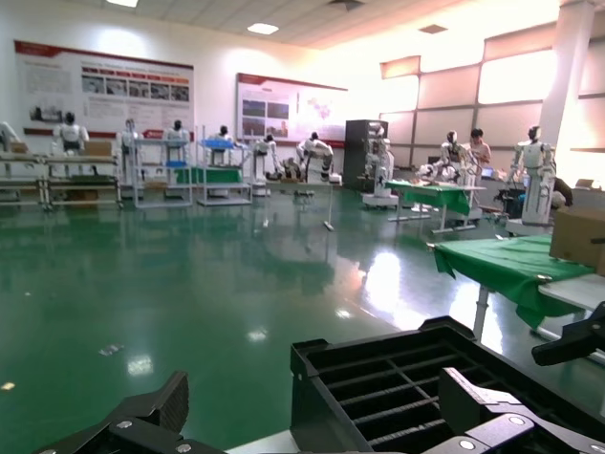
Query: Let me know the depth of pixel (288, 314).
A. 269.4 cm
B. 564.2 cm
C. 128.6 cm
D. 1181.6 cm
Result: A
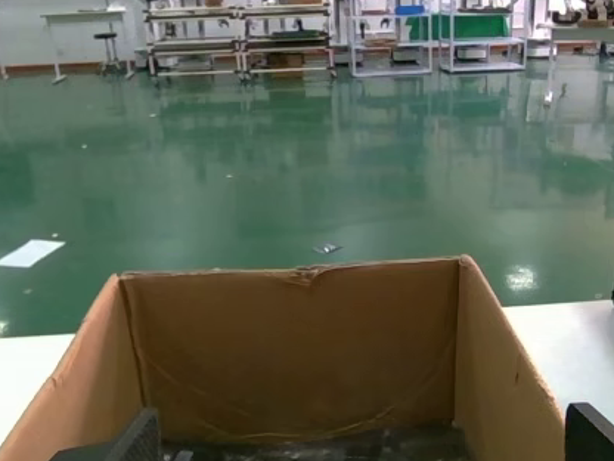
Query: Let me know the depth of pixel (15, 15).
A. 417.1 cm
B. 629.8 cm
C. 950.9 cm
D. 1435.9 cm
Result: B
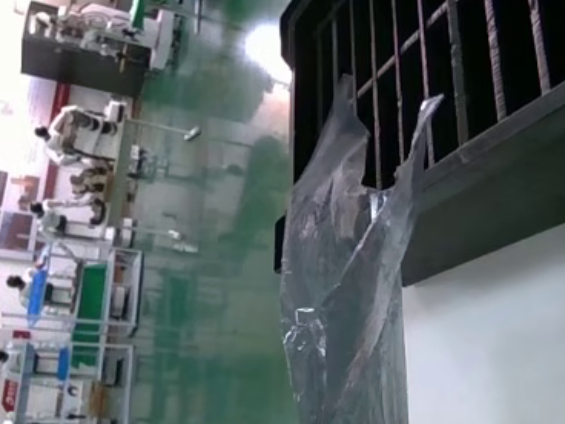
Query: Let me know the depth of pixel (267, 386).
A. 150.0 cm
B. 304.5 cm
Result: B
